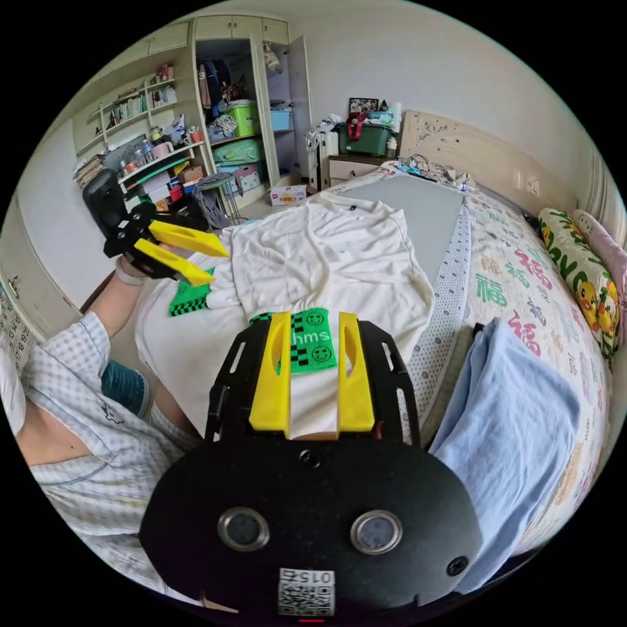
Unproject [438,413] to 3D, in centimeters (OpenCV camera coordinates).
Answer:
(20.2, 15.6, 23.0)

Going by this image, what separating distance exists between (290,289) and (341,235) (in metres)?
0.249

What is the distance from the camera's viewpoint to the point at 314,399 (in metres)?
0.226

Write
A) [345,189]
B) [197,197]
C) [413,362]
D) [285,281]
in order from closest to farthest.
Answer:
[413,362]
[285,281]
[345,189]
[197,197]

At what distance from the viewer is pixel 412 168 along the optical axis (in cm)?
124.6

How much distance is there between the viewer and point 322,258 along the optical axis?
393mm

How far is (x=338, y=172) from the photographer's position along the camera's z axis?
1.706m

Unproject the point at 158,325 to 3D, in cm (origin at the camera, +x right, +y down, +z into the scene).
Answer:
(-36.8, 2.3, 34.8)

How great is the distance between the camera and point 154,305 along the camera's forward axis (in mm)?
381

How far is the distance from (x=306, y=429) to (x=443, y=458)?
185mm

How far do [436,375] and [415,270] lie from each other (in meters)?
0.234

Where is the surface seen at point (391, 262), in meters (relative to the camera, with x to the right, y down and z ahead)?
(0.182, -0.123, 0.393)

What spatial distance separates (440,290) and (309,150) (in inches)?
95.20

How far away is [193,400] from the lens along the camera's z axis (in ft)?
0.870

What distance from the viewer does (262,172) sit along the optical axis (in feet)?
7.341

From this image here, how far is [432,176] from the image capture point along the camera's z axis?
118.4 cm

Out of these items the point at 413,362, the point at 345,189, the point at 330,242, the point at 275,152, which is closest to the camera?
the point at 413,362

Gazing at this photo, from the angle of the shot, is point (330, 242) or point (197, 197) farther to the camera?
point (197, 197)

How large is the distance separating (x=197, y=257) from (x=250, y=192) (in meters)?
2.411

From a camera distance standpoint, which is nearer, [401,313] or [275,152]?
[401,313]

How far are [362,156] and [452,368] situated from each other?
7.807 feet

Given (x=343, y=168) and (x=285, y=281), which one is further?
(x=343, y=168)

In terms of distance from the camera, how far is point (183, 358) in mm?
299
